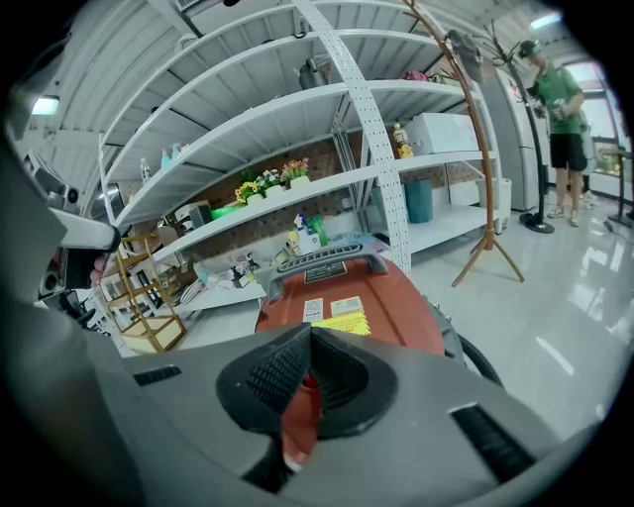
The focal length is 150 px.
Tell me the distance from the viewpoint to the yellow label at [342, 322]. Roughly is fine.
Answer: 13 cm
For this image, is the red housing at [347, 293] less than 30 cm away from the camera? Return a boolean.
Answer: true
Work out how far the spot at pixel [224, 238] is from the camera's viewpoint. Roughly is fine.
Answer: 138 cm
Which object has the greater depth, the spot at pixel [195, 272] or the spot at pixel [197, 184]?
Answer: the spot at pixel [195, 272]
what's the real distance the yellow label at [342, 322] to the spot at pixel [281, 163]
Roughly is fine.
Answer: 134 cm
Depth estimate for the spot at pixel [263, 265], please. Roughly is fine.
Answer: 104 cm
Give the depth of the spot at pixel [194, 283] relative to the camera. Roughly is fine.
Answer: 102 cm
